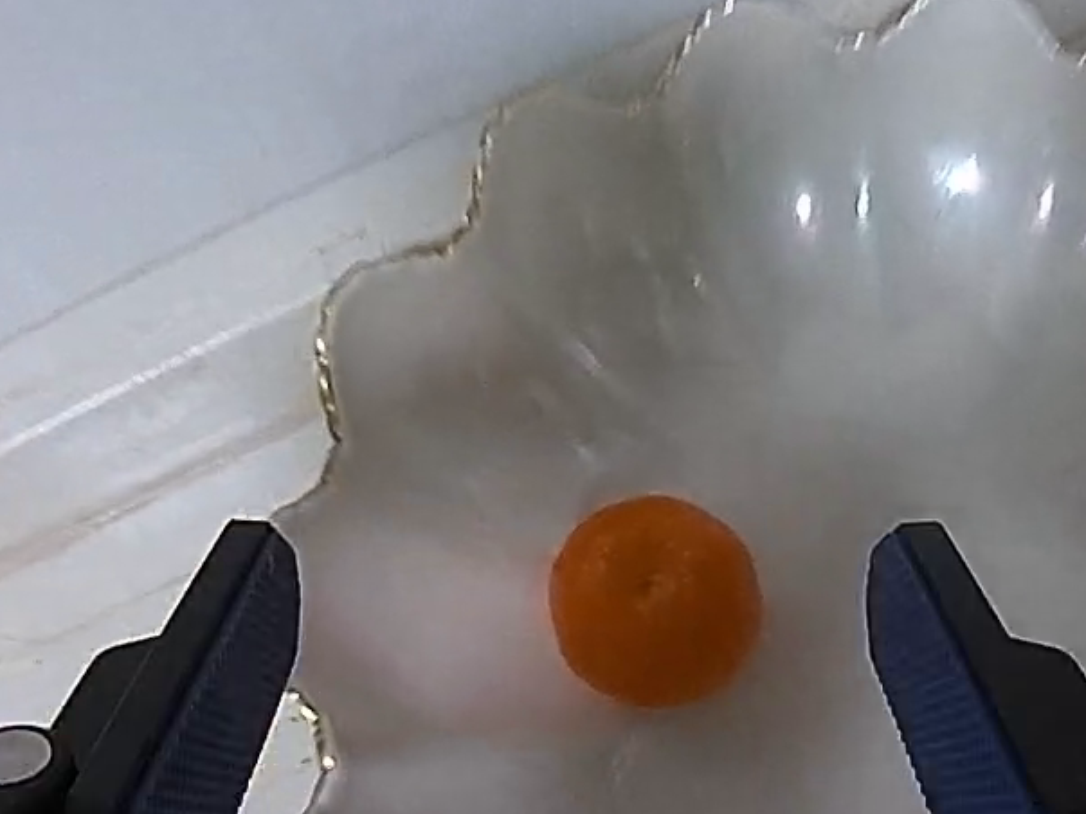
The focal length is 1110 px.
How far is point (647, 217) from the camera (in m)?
0.273
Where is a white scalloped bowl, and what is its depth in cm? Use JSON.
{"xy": [829, 290], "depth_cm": 28.6}
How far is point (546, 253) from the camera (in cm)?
26.3
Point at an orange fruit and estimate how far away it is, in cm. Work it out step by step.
Pixel: (660, 607)
Opposite edges: (553, 624), (755, 579)
Size in the image = √((755 − 553)² + (624 − 579)²) = 207 px
Real size ≈ 4.3 cm
Distance from the camera = focal length × real size ÷ size in the image = 1110 × 4.3 ÷ 207 = 23.1 cm
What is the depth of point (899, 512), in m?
0.258
